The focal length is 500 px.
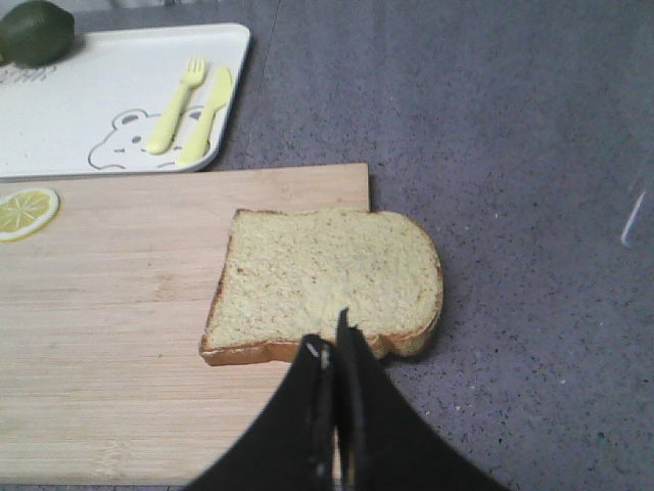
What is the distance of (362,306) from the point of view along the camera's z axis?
0.300 meters

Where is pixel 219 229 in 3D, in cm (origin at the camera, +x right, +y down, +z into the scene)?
(-7.8, -0.3, 37.7)

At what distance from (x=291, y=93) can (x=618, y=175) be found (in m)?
0.303

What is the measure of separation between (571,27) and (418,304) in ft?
1.387

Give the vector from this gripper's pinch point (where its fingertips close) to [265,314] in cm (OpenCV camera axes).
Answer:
(-3.8, 1.7, 18.7)

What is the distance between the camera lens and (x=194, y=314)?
32.9 centimetres

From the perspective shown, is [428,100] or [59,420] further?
[428,100]

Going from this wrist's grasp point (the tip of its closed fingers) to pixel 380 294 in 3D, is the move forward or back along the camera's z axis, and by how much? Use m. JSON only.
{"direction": "forward", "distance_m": 0.187}

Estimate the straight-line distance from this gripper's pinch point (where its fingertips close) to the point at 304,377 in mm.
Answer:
27

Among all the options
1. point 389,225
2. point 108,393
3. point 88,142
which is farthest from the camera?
point 88,142

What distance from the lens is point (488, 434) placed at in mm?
276

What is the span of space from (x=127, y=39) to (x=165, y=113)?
19.0 cm

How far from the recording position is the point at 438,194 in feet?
1.309

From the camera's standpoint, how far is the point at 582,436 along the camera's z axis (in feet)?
0.889

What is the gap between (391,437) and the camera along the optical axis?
0.237ft

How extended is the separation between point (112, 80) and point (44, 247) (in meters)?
0.253

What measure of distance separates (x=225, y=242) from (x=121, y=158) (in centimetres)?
16.7

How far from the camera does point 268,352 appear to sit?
0.965ft

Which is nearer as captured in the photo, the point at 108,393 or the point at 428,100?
the point at 108,393

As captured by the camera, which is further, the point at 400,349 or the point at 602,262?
the point at 602,262

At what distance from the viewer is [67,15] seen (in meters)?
0.587

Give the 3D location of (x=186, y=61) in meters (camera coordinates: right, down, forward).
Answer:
(-0.154, -0.193, 0.568)

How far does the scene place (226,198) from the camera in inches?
15.60

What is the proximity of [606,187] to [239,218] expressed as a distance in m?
0.277

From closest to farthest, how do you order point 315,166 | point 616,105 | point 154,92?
1. point 315,166
2. point 616,105
3. point 154,92

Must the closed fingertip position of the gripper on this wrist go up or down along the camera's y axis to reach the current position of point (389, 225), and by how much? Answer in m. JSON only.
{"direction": "up", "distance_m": 0.037}

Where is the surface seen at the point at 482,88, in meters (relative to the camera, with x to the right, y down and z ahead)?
(0.153, -0.140, 0.488)
